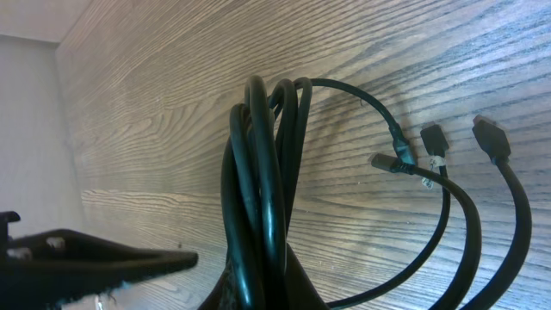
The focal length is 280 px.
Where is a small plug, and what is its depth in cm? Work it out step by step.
Position in the image: (491, 136)
Endpoints: (480, 116), (502, 160)
Size in the image = √((502 − 480)² + (160 − 116)²) = 49 px
Actual size ≈ 3.0 cm
Distance = focal length × actual size / size in the image = 280 × 3.0 / 49 = 17.1 cm
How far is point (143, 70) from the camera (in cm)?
44.1
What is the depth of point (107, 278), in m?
0.102
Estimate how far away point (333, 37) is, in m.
0.230
